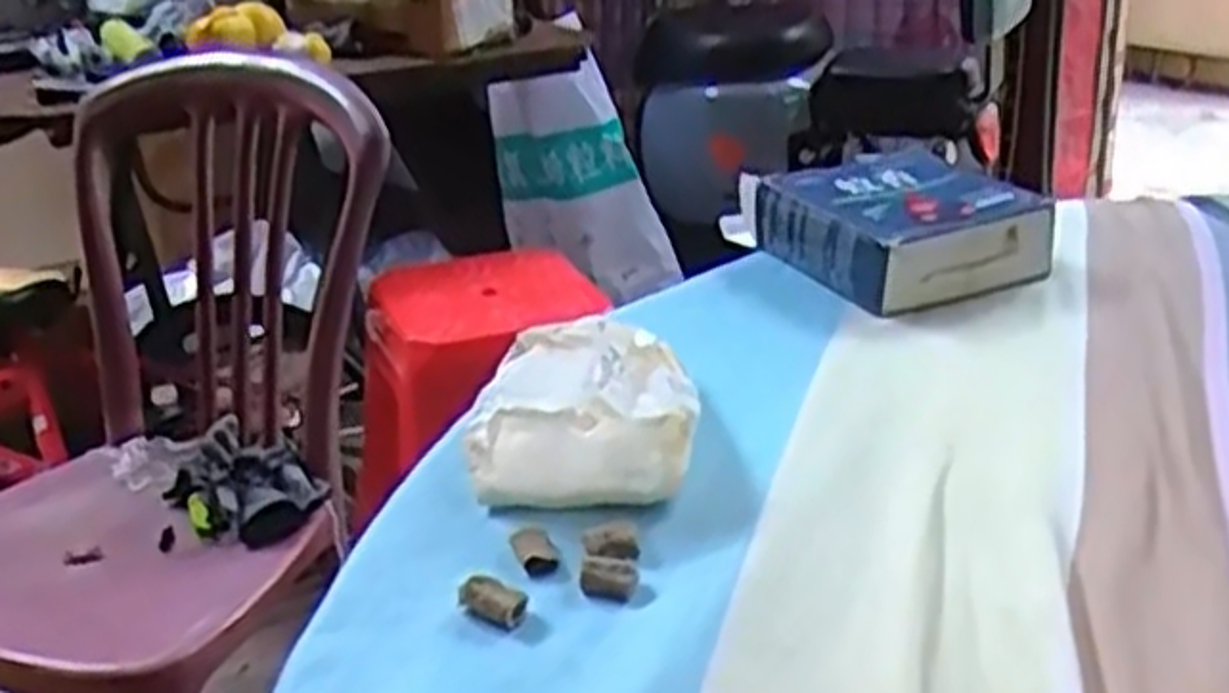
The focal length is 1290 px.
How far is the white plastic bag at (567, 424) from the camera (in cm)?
65.5
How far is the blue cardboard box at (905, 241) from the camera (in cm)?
85.2
